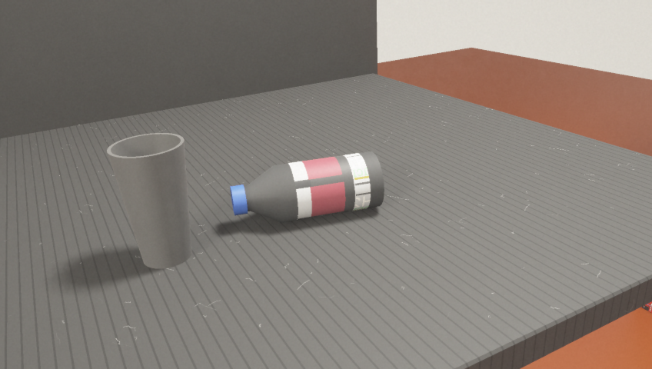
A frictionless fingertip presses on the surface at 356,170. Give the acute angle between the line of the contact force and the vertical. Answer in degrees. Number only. 43
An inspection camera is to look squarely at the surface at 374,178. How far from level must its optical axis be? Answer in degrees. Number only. 25
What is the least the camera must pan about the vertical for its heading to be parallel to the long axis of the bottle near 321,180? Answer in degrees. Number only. 76
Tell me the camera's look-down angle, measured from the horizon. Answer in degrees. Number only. 24
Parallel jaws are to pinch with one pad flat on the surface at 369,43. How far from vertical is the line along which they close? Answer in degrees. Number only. 90
